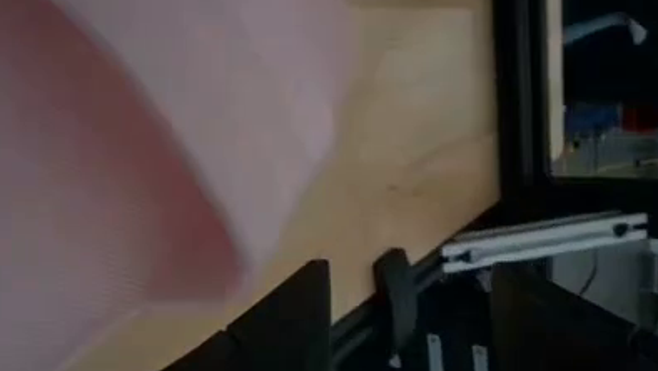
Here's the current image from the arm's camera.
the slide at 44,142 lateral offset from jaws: left 7.9 centimeters
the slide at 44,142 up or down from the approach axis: up
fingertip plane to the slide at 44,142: 1.5 centimeters
